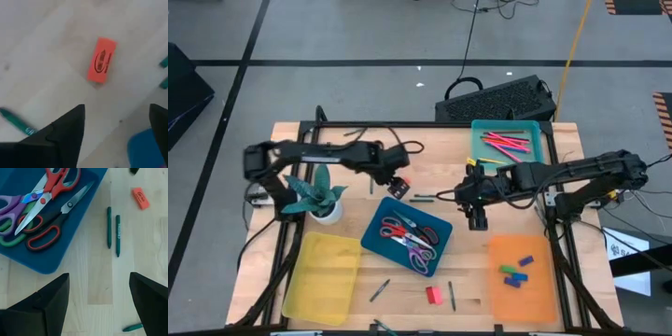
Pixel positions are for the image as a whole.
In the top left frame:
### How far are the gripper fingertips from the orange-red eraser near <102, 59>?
0.071 metres

